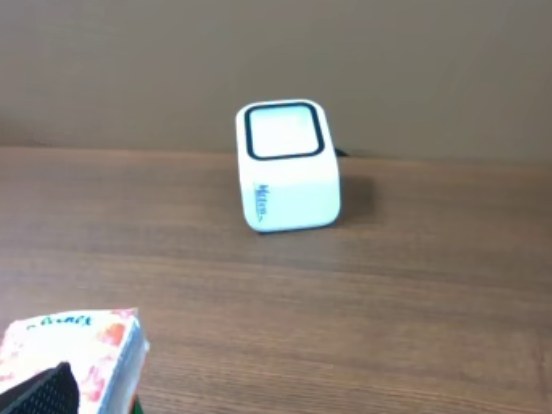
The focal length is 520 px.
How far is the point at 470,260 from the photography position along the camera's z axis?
1.382ft

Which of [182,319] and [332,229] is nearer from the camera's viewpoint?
[182,319]

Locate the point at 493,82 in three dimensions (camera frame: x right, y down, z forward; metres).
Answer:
(0.235, -0.134, 0.541)

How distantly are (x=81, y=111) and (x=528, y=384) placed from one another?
0.608 m

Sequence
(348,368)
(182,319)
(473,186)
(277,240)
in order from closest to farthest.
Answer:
(348,368)
(182,319)
(277,240)
(473,186)

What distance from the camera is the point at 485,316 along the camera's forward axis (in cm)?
36.1

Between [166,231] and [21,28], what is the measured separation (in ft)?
1.151

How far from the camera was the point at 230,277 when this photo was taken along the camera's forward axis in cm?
43.2

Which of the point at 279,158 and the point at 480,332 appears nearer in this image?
the point at 480,332

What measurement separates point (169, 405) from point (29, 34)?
0.529 metres

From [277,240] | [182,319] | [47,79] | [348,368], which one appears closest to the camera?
[348,368]

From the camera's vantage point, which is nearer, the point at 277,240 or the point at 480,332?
the point at 480,332

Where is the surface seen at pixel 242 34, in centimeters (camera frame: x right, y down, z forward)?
(-3.6, -19.3, 59.0)

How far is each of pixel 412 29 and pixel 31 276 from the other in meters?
0.433

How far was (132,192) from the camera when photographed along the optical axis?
1.925ft

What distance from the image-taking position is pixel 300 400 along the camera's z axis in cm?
31.4

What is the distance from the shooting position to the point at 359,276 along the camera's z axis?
0.416m

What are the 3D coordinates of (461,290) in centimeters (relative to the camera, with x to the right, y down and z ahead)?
(14.2, 6.4, 38.9)

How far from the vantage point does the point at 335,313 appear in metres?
0.381

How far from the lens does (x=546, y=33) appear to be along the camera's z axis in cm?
50.2

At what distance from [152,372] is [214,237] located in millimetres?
165

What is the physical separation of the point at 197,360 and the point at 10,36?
52.1 centimetres

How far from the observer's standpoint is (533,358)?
1.055 feet
